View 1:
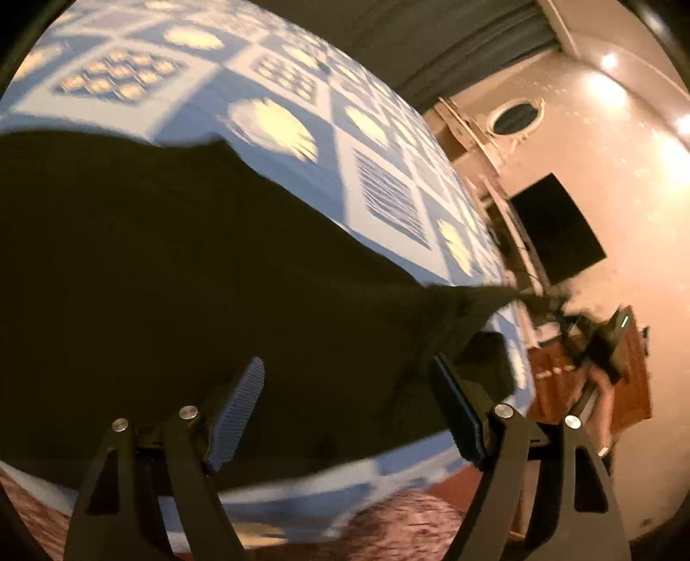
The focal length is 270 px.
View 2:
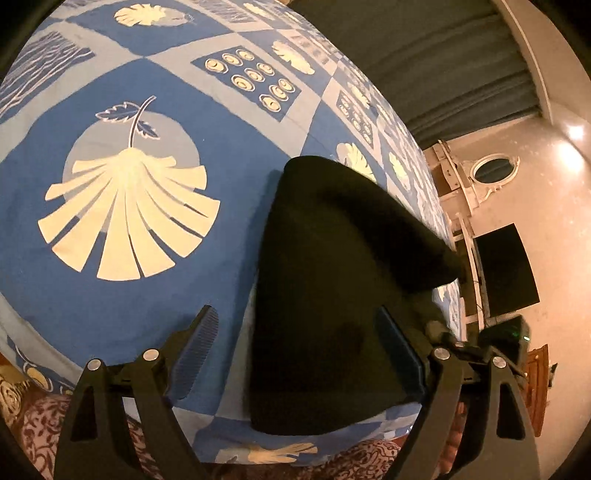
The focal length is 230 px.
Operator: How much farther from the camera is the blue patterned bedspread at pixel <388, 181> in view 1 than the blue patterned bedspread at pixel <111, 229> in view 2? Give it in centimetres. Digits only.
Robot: 32.3
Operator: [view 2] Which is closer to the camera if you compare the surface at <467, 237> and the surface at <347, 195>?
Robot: surface at <347, 195>
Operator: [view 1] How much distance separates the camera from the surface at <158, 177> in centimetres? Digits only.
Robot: 13.3
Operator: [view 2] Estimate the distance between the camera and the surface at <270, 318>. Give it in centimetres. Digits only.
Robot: 14.0
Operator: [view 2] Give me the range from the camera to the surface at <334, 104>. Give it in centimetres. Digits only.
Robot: 41.0
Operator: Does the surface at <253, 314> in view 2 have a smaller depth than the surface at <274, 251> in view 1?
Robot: yep
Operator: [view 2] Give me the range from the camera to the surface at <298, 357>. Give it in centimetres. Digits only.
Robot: 13.3
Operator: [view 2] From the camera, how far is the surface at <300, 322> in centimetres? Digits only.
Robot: 14.1
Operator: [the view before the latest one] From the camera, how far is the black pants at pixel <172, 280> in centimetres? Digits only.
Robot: 12.5
